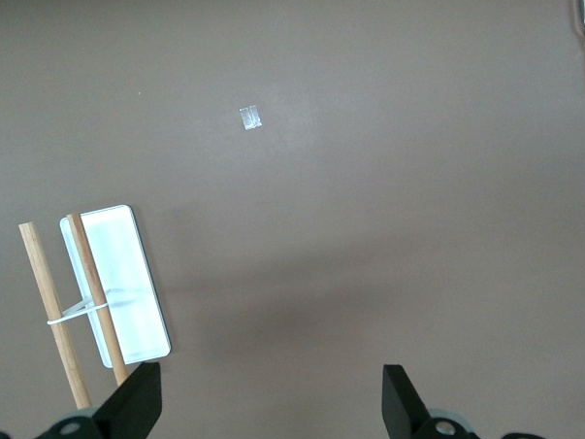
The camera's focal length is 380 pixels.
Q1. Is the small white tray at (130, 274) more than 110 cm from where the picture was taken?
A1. No

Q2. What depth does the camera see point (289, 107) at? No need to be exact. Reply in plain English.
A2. The camera's distance to point (289, 107) comes out to 55 cm.

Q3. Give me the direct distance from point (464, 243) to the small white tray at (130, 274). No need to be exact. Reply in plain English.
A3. The segment joining point (464, 243) and the small white tray at (130, 274) has a length of 51 cm.

